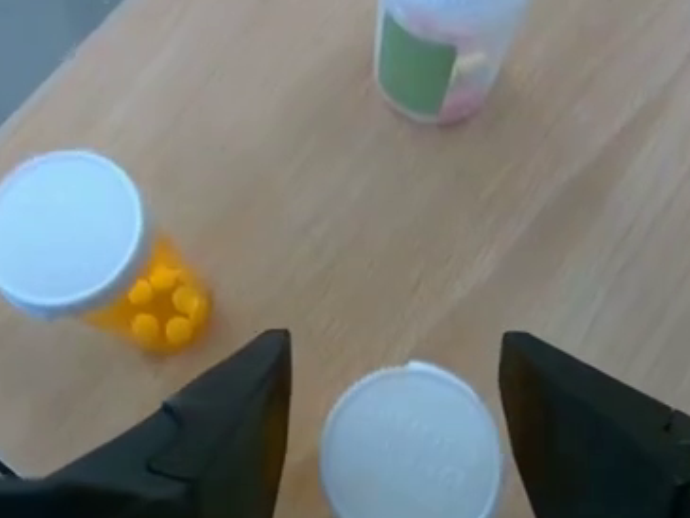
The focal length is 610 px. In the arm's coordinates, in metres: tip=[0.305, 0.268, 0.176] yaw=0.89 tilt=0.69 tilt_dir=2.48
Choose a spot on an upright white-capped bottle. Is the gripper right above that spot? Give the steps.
Upright white-capped bottle: at (409, 458)
Spot straight below the gripper: (397, 389)
Error right in the picture ≈ -0.003 m
Error up in the picture ≈ -0.018 m
Picture right, in the arm's axes = (cos(yaw), sin(yaw)) = (cos(0.89), sin(0.89)) = (0.629, 0.777)
Picture up, in the arm's axes = (-sin(yaw), cos(yaw)) = (-0.777, 0.629)
Move = error right × picture right + error up × picture up = -0.003 × (0.629, 0.777) + (-0.018) × (-0.777, 0.629) = (0.012, -0.014) m
New position = tip + move = (0.305, 0.268) + (0.012, -0.014) = (0.317, 0.254) m
Distance to move = √(0.012² + (-0.014)²) = 0.018 m
Lined up (within 0.02 m)? 0.018 < 0.02, so yes
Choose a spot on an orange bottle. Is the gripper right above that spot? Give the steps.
Orange bottle: at (82, 256)
Spot straight below the gripper: (397, 389)
Error right in the picture ≈ -0.051 m
Error up in the picture ≈ 0.012 m
Picture right, in the arm's axes = (cos(yaw), sin(yaw)) = (cos(0.89), sin(0.89)) = (0.629, 0.777)
Picture up, in the arm's axes = (-sin(yaw), cos(yaw)) = (-0.777, 0.629)
Move = error right × picture right + error up × picture up = -0.051 × (0.629, 0.777) + 0.012 × (-0.777, 0.629) = (-0.041, -0.032) m
New position = tip + move = (0.305, 0.268) + (-0.041, -0.032) = (0.264, 0.236) m
Distance to move = √((-0.041)² + (-0.032)²) = 0.052 m
Lined up (within 0.02 m)? 0.052 ≥ 0.02, so no
